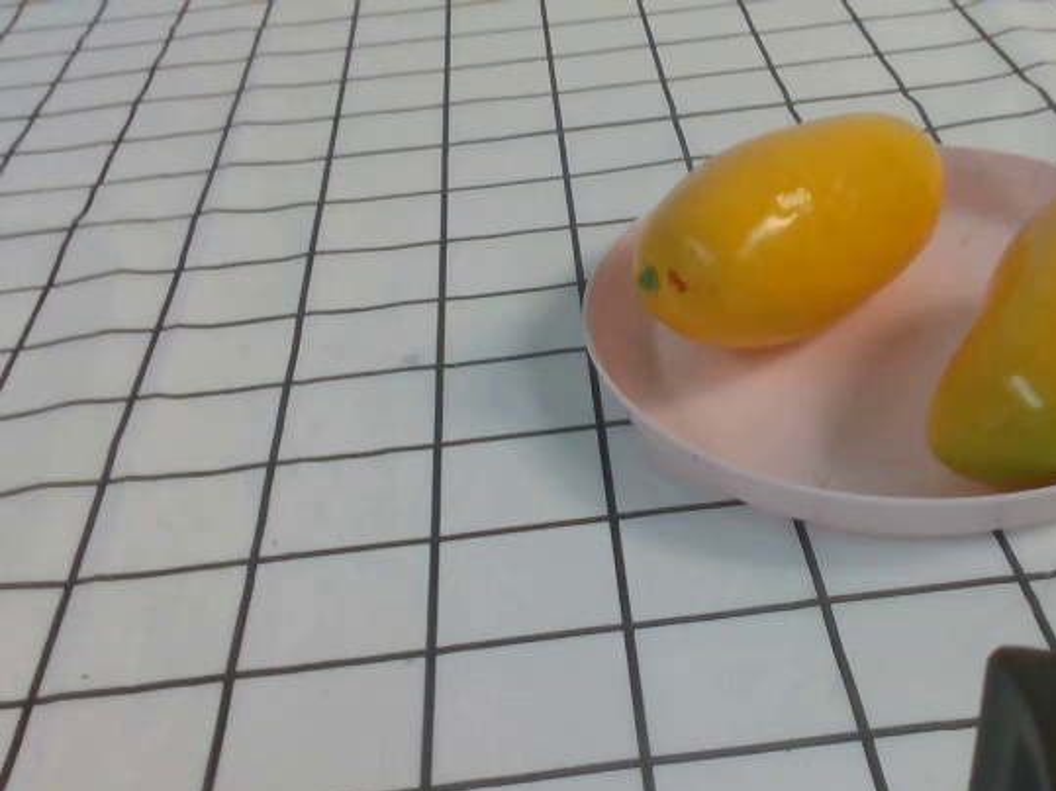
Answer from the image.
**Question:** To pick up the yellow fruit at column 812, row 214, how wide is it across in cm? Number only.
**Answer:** 5.7

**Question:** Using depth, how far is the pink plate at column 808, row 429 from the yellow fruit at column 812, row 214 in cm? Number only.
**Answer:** 5.9

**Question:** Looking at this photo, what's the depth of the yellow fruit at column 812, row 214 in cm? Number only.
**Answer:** 32.0

